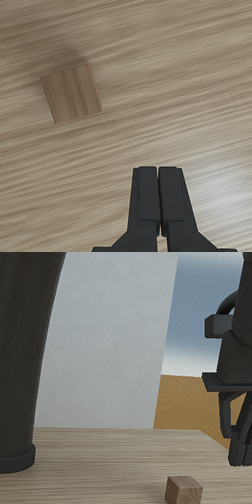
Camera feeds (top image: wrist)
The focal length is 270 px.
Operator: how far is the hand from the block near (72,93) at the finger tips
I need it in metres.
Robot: 0.073
